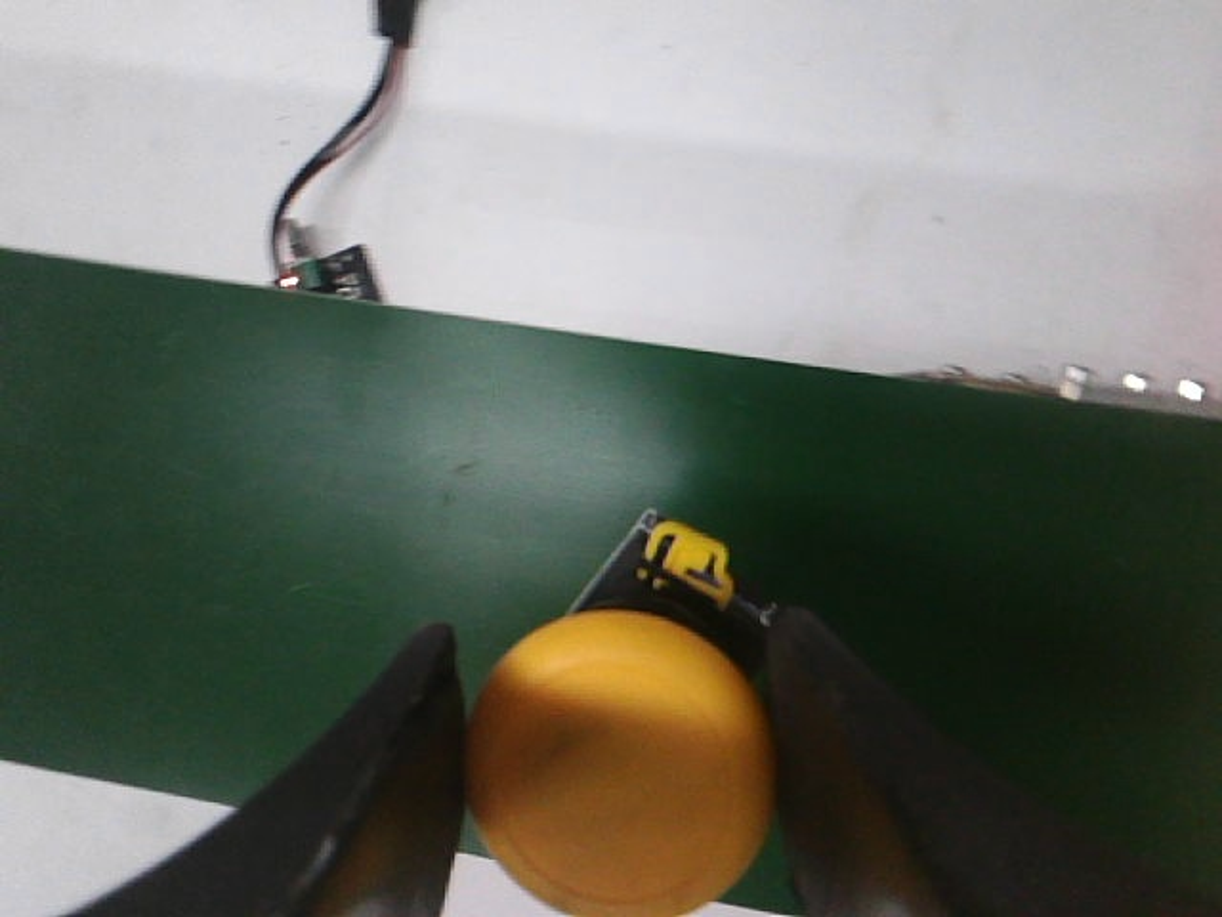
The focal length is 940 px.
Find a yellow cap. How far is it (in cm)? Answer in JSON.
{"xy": [621, 740], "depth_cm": 10.1}
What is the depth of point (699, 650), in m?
0.105
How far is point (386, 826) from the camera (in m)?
0.073
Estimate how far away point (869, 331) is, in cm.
31.2
